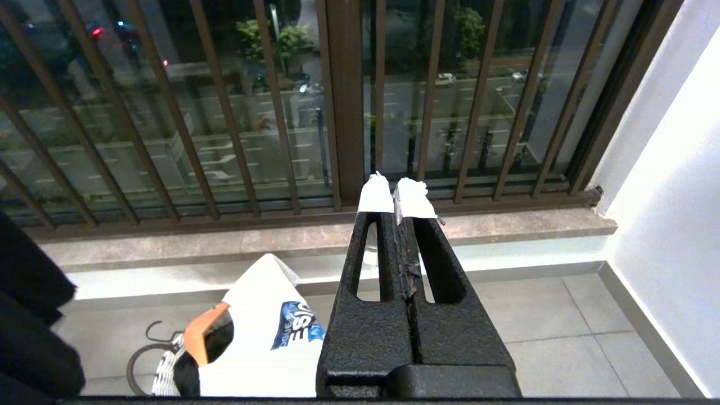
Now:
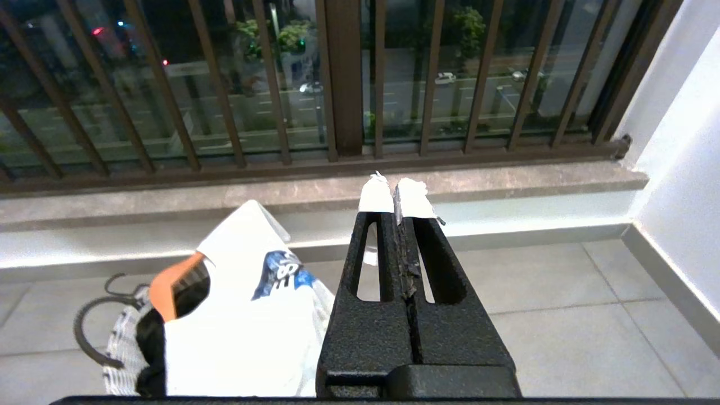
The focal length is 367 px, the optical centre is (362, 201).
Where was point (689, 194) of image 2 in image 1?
[651, 242]
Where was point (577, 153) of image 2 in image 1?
[555, 202]
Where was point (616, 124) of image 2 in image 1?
[590, 175]
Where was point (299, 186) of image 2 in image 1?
[307, 232]
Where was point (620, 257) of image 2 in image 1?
[595, 291]
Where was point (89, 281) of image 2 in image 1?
[119, 313]
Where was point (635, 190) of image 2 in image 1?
[606, 235]
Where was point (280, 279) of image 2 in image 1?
[295, 330]
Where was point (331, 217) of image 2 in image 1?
[336, 259]
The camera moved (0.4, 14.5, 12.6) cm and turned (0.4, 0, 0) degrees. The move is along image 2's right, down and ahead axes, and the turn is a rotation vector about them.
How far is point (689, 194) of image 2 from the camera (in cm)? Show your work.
In image 1: (651, 242)
Lens distortion: small
Corrected for the turn = (651, 242) rotated by (-0.4, 0, 0) degrees = (651, 245)
Parallax in y = 245 − 194 = 51 px
Pixels from centre = 245 − 201 = 44 px
Depth = (focal length × move down − pixels from centre × move ahead) / parallax = (367 × 14.5 − 44 × 12.6) / 51 = (5321.5 − 554.4) / 51 = 4767.1 / 51 = 93.5 cm
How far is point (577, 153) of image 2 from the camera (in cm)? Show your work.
In image 1: (555, 202)
Lens distortion: small
Corrected for the turn = (555, 202) rotated by (-0.4, 0, 0) degrees = (555, 205)
Parallax in y = 205 − 153 = 52 px
Pixels from centre = 205 − 201 = 4 px
Depth = (focal length × move down − pixels from centre × move ahead) / parallax = (367 × 14.5 − 4 × 12.6) / 52 = (5321.5 − 50.4) / 52 = 5271.1 / 52 = 101.4 cm
